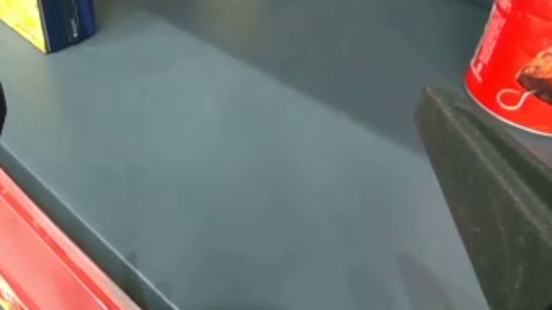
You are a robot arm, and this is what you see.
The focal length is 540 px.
The point at x=146, y=93 — depth, in cm? Answer: Close to 28.6 cm.
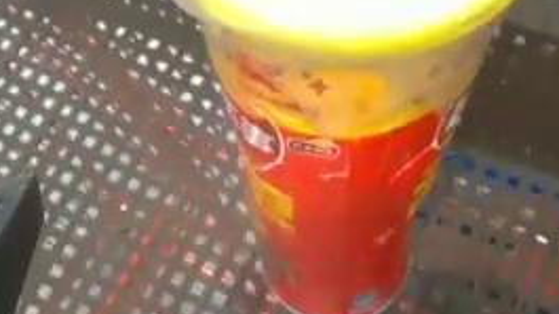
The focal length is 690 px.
The point at x=357, y=230 — depth, in cm? Answer: Close to 19.4 cm.
